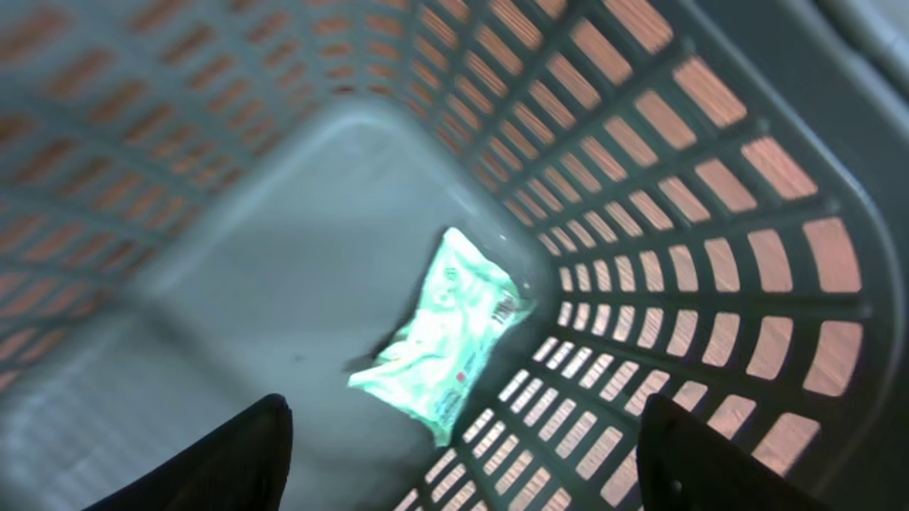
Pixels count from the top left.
- How much farther forward along the gripper's pointing direction is the green packet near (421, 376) than the fingertips in centimetres?
- Something like 17.4 cm.
- Would a move to the left bring the gripper in line with the green packet? Yes or no?
- Yes
